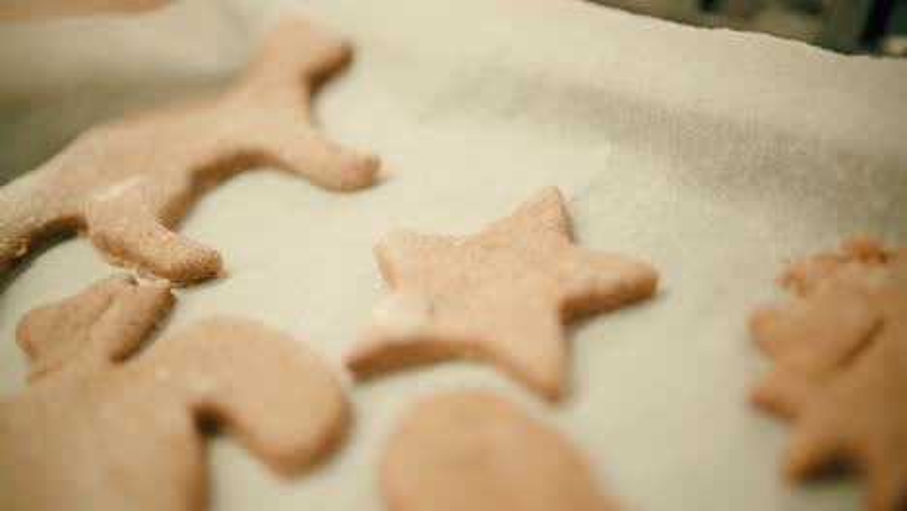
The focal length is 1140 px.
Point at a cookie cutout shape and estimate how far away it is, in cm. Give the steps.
Position in the image: (495, 297)
Endpoints: (367, 328), (654, 270)
Apparent size = √((654 - 367)² + (328 - 270)²) = 293 px
Physical size ≈ 5.6 cm
Depth = focal length · physical size / apparent size = 1140 · 5.6 / 293 = 21.8 cm
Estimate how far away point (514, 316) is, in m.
0.21
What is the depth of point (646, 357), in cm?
21.2
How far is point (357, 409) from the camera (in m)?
0.21
